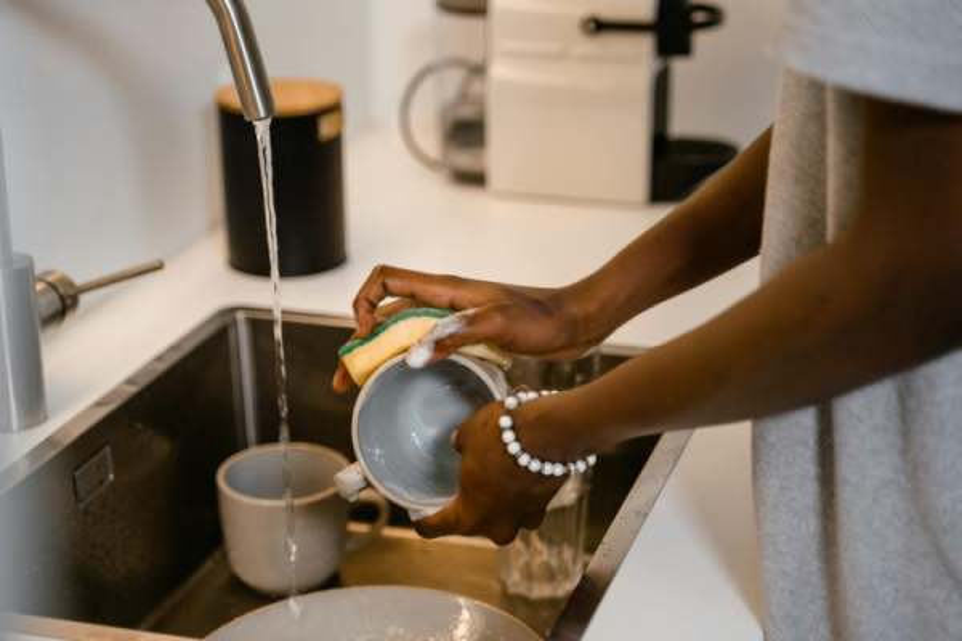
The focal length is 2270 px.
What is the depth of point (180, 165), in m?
1.87
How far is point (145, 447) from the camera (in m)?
1.62
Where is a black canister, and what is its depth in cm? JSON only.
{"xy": [292, 180], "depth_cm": 177.2}
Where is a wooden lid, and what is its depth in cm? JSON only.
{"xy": [289, 96], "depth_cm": 181.6}
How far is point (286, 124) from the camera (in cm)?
175.3
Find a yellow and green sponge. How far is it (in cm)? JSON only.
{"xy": [403, 342], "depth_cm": 140.9}
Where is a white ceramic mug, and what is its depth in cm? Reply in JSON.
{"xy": [416, 430], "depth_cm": 144.8}
